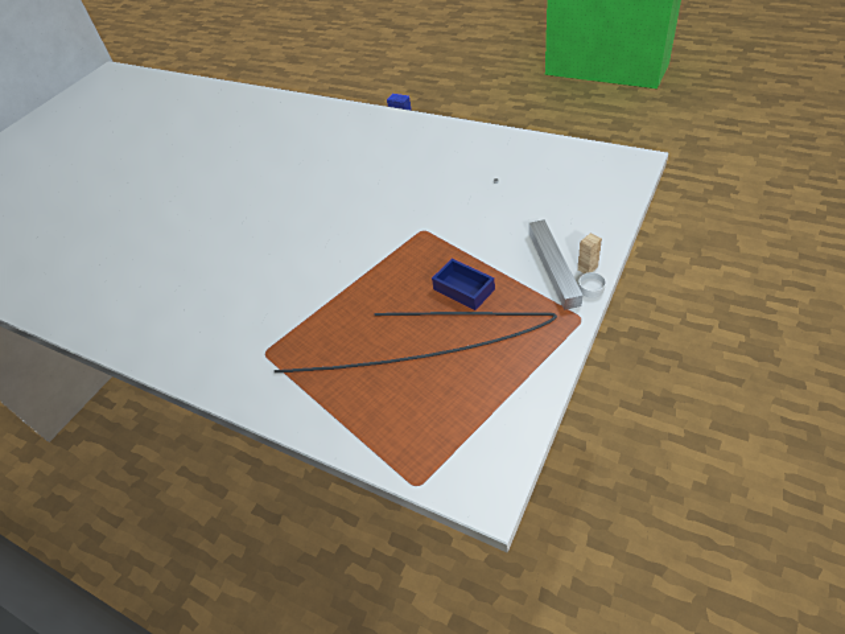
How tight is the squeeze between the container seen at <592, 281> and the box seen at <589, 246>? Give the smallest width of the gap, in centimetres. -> 0.8
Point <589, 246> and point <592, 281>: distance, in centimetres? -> 6.1
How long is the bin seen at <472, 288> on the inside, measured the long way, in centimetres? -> 7.3
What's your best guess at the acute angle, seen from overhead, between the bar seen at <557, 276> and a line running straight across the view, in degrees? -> 79
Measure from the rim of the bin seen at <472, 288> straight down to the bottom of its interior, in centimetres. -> 2.2
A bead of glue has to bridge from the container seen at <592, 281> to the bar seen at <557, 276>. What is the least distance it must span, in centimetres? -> 0.7
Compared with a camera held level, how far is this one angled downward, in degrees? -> 48
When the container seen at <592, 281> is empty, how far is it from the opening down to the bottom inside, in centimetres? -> 1.2
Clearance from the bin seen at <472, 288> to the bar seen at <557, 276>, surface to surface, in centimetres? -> 8.7
